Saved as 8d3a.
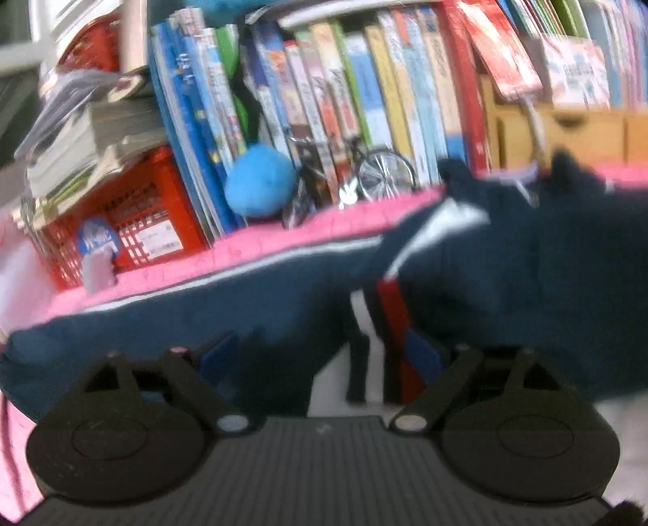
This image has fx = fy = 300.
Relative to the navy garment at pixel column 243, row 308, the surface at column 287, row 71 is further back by 7.8 cm.
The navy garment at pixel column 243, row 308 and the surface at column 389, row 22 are 33.0 cm apart.
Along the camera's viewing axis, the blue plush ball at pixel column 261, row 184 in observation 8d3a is 28.0 cm out.
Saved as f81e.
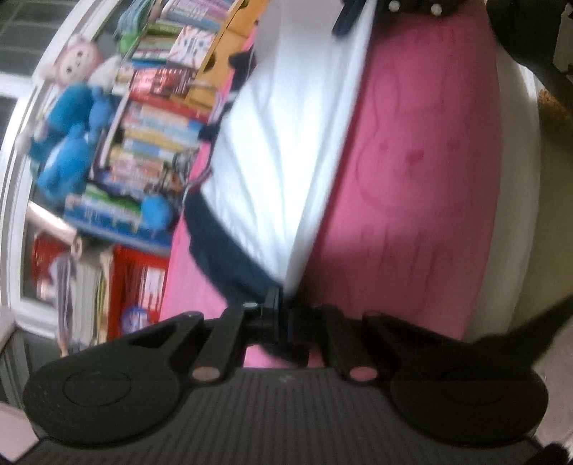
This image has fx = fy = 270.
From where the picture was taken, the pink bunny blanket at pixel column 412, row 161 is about 9.3 cm away.
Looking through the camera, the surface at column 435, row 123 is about 8.6 cm away.
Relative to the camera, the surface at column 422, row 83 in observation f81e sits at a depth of 9.4 cm.
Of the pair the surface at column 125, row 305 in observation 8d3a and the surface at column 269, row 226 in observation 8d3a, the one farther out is the surface at column 269, row 226 in observation 8d3a.
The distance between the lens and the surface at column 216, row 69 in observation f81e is 53.9 cm.
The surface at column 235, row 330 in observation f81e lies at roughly 8.1 cm from the camera.
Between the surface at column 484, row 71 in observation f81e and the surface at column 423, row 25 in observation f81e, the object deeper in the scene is the surface at column 423, row 25 in observation f81e.
